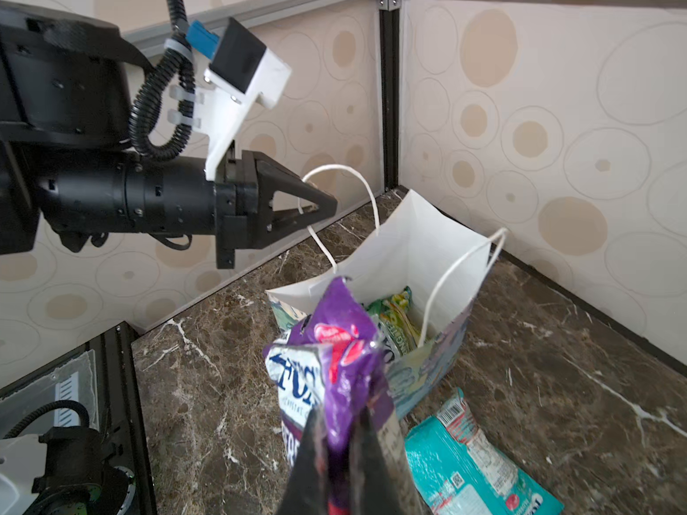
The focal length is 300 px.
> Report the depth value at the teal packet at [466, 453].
From the lens, the teal packet at [466, 453] is about 371 mm away.
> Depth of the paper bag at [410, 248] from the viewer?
The camera sees the paper bag at [410, 248] at a depth of 392 mm.
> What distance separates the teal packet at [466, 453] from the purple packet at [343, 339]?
The distance from the teal packet at [466, 453] to the purple packet at [343, 339] is 378 mm.
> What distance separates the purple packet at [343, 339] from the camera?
The z-distance from the camera to the purple packet at [343, 339] is 90 mm.
